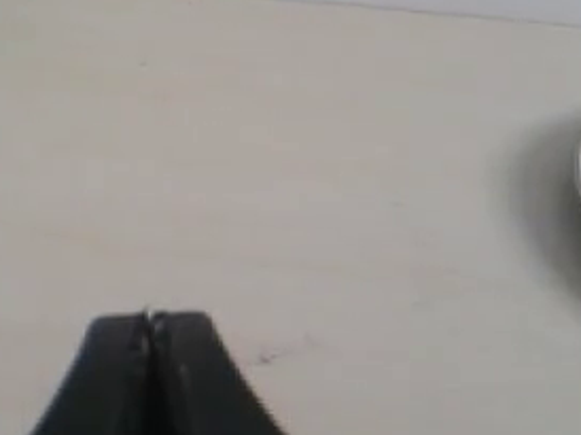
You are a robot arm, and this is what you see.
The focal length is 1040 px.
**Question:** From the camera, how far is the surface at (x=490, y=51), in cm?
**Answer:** 65.6 centimetres

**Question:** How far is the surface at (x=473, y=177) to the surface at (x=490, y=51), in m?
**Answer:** 0.148 metres

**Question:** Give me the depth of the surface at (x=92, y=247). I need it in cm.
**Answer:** 44.6 centimetres

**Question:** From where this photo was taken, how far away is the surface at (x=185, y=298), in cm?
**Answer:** 42.8 centimetres

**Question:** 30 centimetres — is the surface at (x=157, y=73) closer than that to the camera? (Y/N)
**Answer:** N

